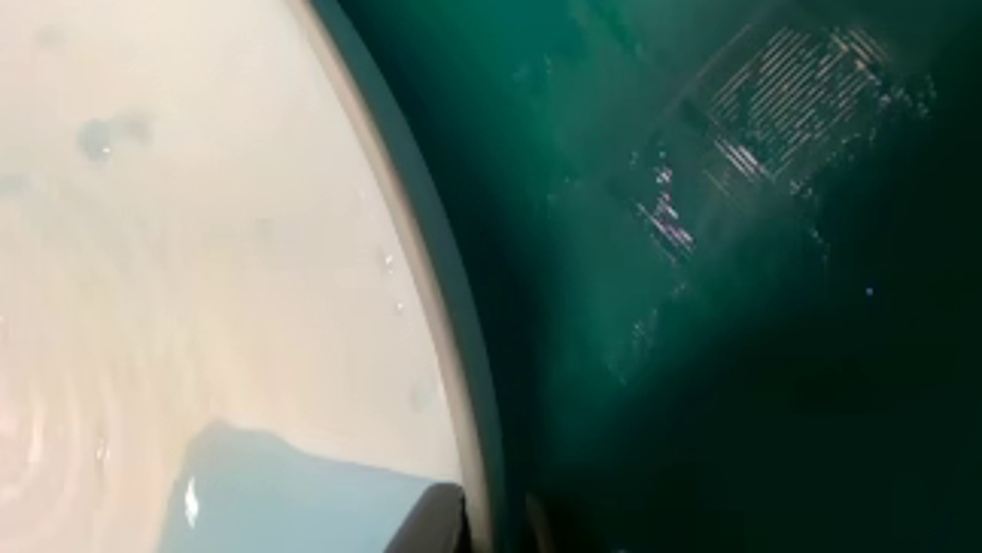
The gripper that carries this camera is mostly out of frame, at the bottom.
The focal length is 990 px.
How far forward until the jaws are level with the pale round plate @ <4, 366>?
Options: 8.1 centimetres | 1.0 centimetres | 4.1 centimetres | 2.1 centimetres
4.1 centimetres
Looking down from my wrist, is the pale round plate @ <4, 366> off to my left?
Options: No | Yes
Yes
